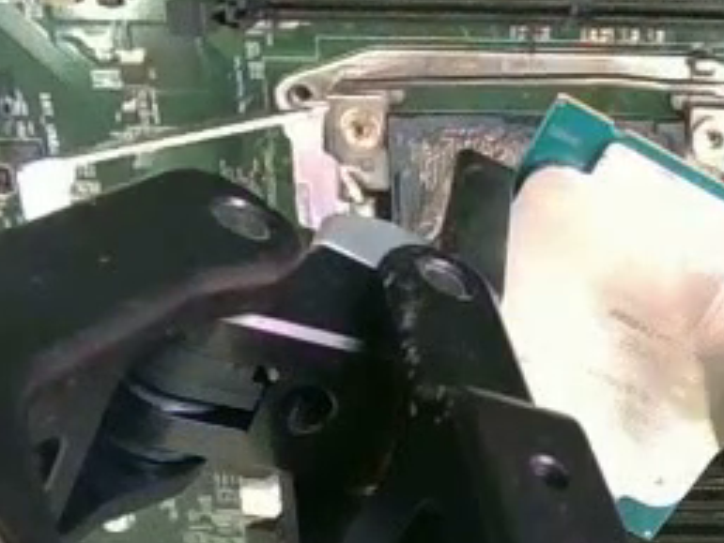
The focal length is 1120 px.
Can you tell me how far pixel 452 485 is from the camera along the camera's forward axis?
8.5cm

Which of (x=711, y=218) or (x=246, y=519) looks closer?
(x=711, y=218)

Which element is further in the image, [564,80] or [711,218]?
[564,80]

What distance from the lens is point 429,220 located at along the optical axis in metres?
0.233

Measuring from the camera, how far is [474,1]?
21.5 cm

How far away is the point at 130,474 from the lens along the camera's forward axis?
3.93 inches

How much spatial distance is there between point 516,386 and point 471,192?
0.044 metres

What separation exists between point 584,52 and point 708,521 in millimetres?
114

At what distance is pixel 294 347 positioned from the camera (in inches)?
4.16

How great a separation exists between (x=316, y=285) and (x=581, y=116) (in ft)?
0.133

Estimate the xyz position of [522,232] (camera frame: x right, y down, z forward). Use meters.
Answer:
(0.020, -0.005, 0.136)

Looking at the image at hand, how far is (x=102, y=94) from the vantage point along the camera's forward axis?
0.774 feet

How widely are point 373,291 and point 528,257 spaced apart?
0.097ft

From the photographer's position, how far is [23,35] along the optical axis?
0.766 ft

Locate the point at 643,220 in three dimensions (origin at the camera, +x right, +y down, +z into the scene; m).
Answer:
(0.035, -0.006, 0.135)

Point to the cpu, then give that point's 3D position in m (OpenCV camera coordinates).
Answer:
(669,322), at (0.039, 0.006, 0.139)

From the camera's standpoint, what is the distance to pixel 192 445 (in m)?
0.103

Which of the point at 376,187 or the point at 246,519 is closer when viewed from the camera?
the point at 376,187
